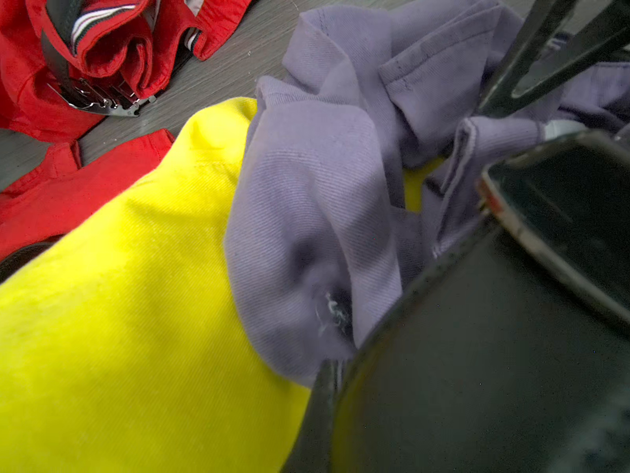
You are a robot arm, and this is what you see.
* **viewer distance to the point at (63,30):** 0.229 m
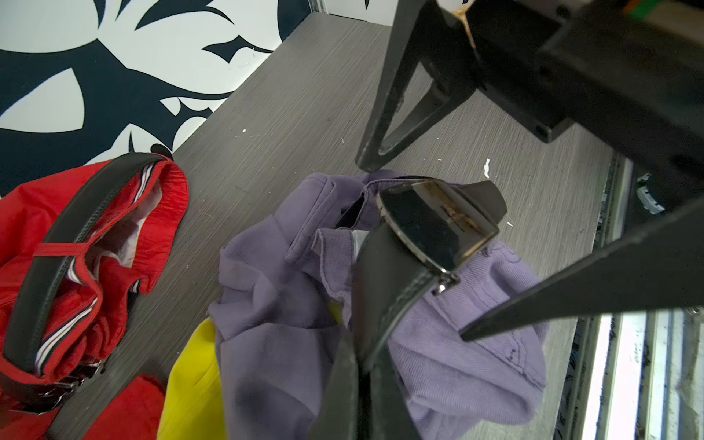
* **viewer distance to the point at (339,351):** 0.083 m
